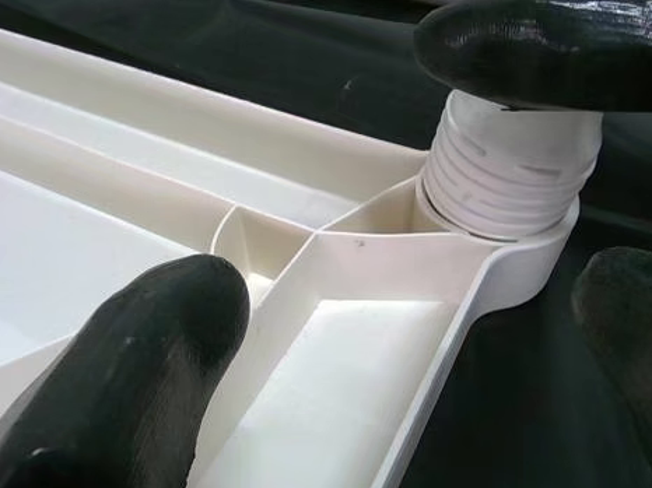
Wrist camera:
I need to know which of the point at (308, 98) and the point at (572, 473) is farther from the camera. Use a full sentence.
Of the point at (308, 98) and the point at (572, 473), the more distant from the viewpoint is the point at (308, 98).
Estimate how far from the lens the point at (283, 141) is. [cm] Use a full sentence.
As far as I can tell, the point at (283, 141) is 24.7 cm from the camera.
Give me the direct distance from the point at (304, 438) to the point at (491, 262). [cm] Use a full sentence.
The distance from the point at (304, 438) to the point at (491, 262) is 8.1 cm.
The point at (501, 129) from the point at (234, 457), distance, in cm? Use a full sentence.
Measured point to point, the point at (501, 129) and the point at (234, 457) are 12.5 cm apart.
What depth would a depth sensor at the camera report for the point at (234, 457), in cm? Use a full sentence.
Along the camera's viewing axis, the point at (234, 457) is 16.8 cm out.
